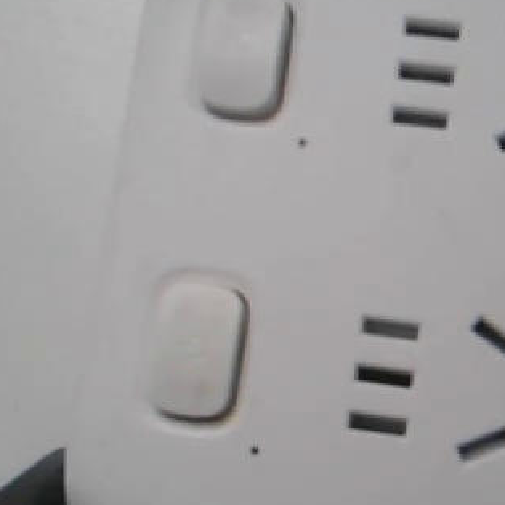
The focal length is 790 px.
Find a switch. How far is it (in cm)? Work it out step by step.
Pixel: (241, 60)
Opposite edges: (199, 44), (287, 57)
Size in the image = sqrt((287 - 199)^2 + (57 - 44)^2) = 89 px
Physical size ≈ 1.2 cm
Depth = focal length * physical size / size in the image = 790 * 1.2 / 89 = 10.7 cm
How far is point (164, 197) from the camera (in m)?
0.103
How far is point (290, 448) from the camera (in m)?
0.097
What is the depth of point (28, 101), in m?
0.138
